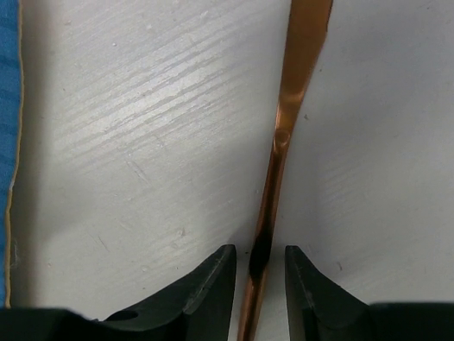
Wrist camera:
how far in front of the tool tip is the copper utensil at (309, 15), along the approach
a) 1.8 in b) 3.0 in c) 5.1 in
Answer: a
Work out how far left or right the copper utensil at (309, 15) is from the claw.
Answer: right by 0.7 in
